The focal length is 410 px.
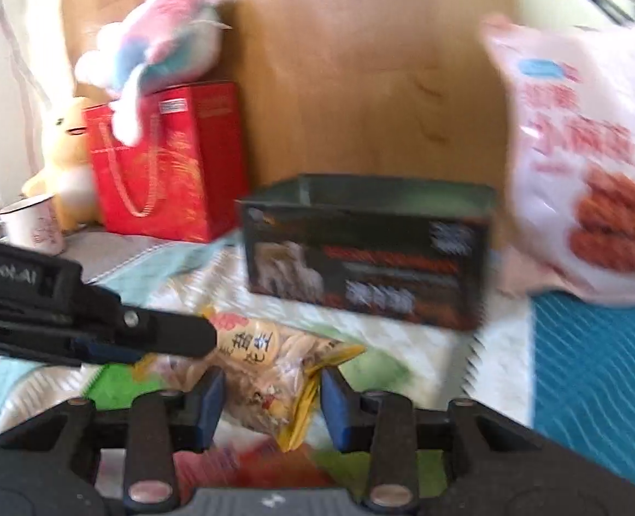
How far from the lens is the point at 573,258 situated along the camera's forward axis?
262mm

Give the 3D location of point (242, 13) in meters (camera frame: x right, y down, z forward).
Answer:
(-0.090, -0.329, 0.468)

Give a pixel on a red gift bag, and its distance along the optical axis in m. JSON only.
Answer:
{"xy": [166, 163], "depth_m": 0.448}

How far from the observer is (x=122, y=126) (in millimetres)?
410

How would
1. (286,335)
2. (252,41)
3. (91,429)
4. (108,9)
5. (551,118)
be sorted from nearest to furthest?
1. (91,429)
2. (286,335)
3. (551,118)
4. (252,41)
5. (108,9)

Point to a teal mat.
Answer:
(624, 391)

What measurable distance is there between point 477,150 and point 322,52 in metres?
0.210

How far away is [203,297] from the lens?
0.311 meters

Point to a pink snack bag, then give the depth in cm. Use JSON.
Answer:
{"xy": [609, 173], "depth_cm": 23.0}

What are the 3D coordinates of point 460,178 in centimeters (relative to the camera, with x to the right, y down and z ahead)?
(16.2, -9.0, 43.2)

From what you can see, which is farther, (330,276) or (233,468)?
(330,276)

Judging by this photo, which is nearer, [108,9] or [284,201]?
[284,201]

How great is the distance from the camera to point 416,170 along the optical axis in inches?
17.86

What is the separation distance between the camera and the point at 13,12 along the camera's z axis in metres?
0.578

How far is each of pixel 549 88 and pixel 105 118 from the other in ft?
1.662

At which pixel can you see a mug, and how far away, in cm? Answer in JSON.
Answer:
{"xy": [29, 228], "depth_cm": 43.2}

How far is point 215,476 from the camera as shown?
0.494 ft

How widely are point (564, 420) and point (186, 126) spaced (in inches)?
16.86

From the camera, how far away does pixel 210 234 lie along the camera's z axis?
1.503 ft

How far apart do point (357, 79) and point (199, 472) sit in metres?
0.422

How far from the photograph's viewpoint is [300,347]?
13.3cm

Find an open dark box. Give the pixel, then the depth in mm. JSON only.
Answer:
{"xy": [362, 265], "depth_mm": 270}
